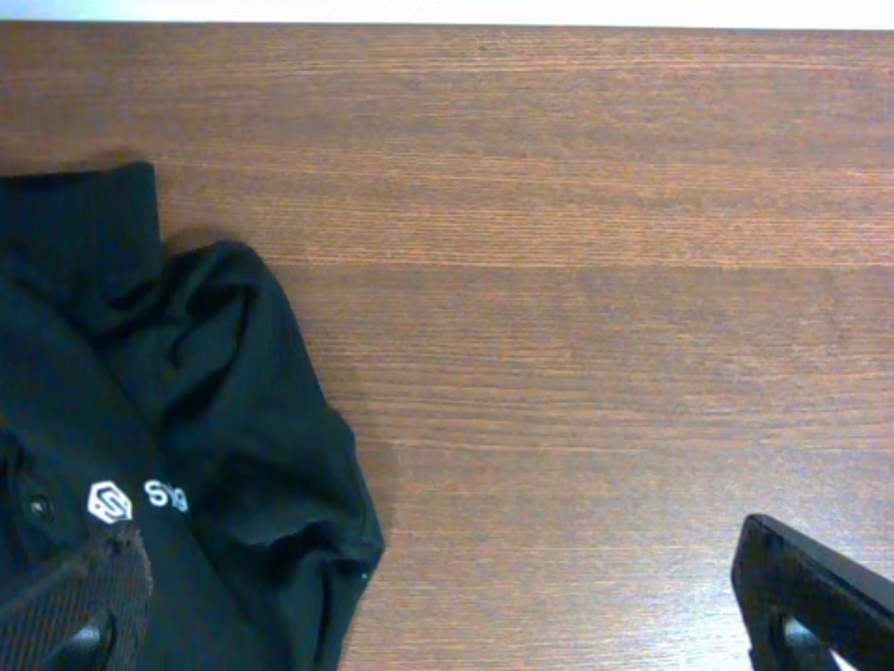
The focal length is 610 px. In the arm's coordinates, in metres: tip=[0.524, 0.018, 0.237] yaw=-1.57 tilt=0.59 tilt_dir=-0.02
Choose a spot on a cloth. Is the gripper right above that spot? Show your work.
Cloth: pixel (129, 351)
Spot straight below the gripper: (439, 453)
Error right in the picture ≈ -0.147 m
Error up in the picture ≈ 0.050 m
Picture right, in the arm's axes = (cos(yaw), sin(yaw)) = (cos(-1.57), sin(-1.57)) = (0.001, -1.000)
Picture up, in the arm's axes = (-sin(yaw), cos(yaw)) = (1.000, 0.001)
Move = error right × picture right + error up × picture up = -0.147 × (0.001, -1.000) + 0.050 × (1.000, 0.001) = (0.050, 0.147) m
New position = tip + move = (0.524, 0.018) + (0.050, 0.147) = (0.574, 0.165) m
Distance to move = √(0.050² + 0.147²) = 0.155 m
Lined up (within 0.02 m)? 0.155 ≥ 0.02, so no
